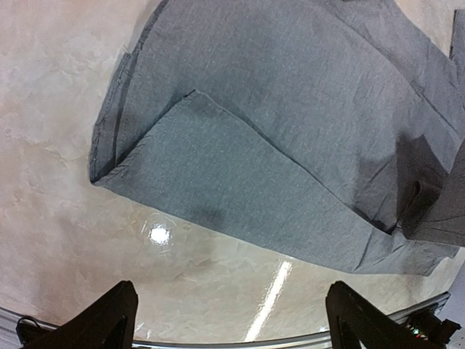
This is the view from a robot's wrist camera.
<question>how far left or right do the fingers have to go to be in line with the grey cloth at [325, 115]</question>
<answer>right: 9.1 centimeters</answer>
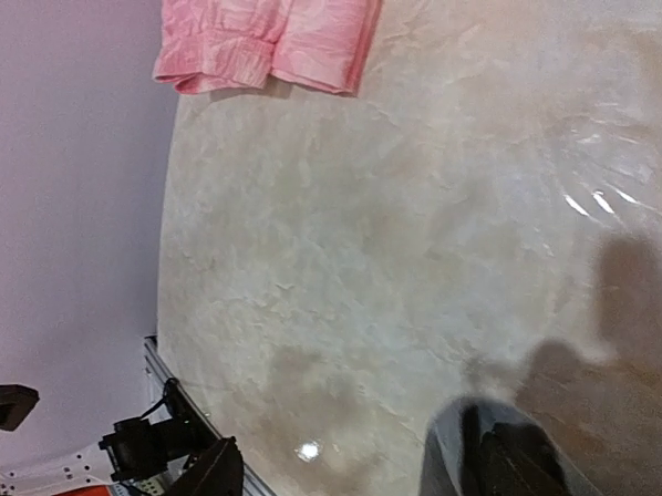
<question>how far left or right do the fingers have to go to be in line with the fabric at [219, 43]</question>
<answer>left: 11.2 centimeters</answer>
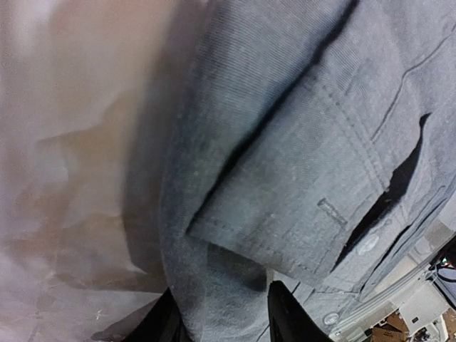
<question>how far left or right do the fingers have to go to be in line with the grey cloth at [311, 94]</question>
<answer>right: 2.5 centimeters</answer>
